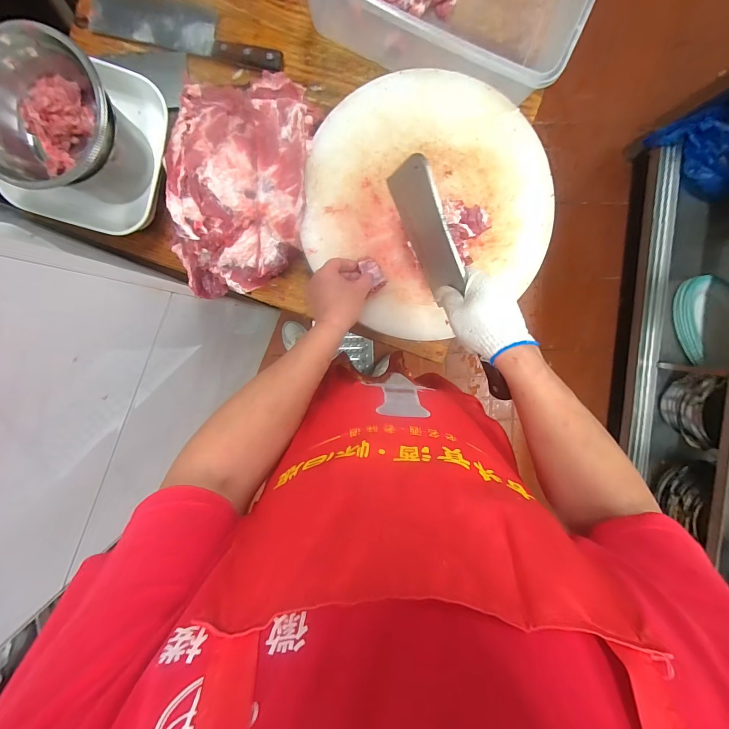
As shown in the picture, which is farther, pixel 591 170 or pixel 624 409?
pixel 591 170

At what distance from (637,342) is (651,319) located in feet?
0.310

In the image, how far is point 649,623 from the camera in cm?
19.7

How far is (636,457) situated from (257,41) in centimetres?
171.1

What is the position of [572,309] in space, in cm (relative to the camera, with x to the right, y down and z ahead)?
(98.7, -26.0, 162.8)

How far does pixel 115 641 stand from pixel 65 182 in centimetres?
54.9

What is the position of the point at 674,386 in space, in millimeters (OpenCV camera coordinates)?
(1115, 79, 1233)

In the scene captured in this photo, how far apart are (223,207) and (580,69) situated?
73.90 inches

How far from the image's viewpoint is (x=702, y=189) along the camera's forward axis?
126.2cm

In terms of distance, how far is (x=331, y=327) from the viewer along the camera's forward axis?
456 mm

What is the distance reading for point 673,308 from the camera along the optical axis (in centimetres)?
124.2

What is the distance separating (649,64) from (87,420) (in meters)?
2.226

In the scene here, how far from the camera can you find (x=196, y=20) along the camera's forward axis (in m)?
0.593

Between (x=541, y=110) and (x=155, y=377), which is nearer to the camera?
(x=155, y=377)

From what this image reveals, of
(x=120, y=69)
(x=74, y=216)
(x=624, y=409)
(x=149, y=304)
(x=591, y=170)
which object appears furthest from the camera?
(x=591, y=170)

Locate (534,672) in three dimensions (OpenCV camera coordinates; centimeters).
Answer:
(8.2, 14.9, 16.6)

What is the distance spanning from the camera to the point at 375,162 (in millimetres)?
546

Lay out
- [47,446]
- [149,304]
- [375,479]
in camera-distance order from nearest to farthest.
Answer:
[375,479], [47,446], [149,304]

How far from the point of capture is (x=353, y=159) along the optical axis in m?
0.551

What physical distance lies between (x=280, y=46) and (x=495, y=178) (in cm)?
46.1

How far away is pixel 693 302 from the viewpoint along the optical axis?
1204 millimetres

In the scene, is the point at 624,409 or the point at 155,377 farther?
the point at 624,409

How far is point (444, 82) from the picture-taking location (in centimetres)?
54.4
